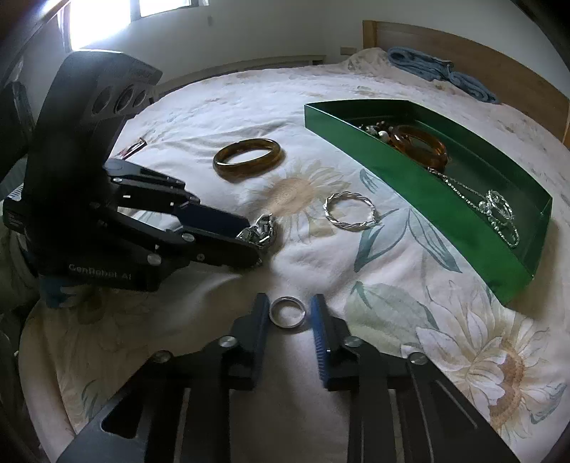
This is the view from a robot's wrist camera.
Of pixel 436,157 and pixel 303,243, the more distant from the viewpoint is pixel 436,157.
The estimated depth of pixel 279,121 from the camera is 27.9 cm.
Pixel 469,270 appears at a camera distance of 11.1 cm.
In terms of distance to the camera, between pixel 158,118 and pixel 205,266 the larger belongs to pixel 158,118.
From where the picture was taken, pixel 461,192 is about 16.1 cm away.
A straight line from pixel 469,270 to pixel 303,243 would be 11.8 cm long.
